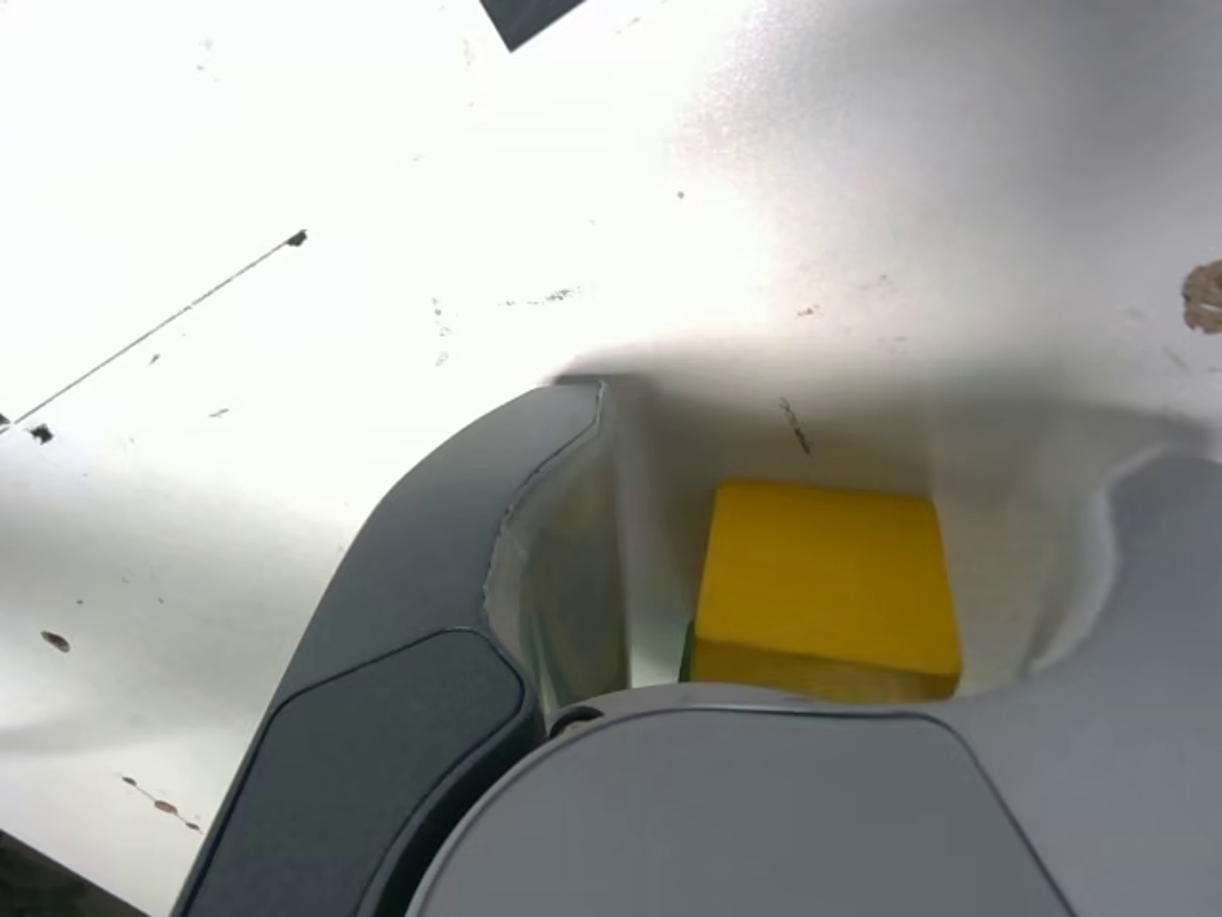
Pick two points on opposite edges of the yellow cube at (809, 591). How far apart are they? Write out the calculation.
Real size ≈ 3.8 cm
Endpoints: (702, 579), (952, 607)
Size in the image = √((952 - 702)² + (607 - 579)²) = 252 px
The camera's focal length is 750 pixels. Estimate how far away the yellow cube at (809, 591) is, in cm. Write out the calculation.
Depth = focal length × real size / size in the image = 750 × 3.8 / 252 = 11.3 cm
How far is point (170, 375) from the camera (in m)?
0.160
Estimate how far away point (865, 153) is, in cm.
10.4
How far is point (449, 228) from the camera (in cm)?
12.5
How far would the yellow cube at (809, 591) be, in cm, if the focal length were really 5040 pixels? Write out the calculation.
Depth = focal length × real size / size in the image = 5040 × 3.8 / 252 = 76.0 cm
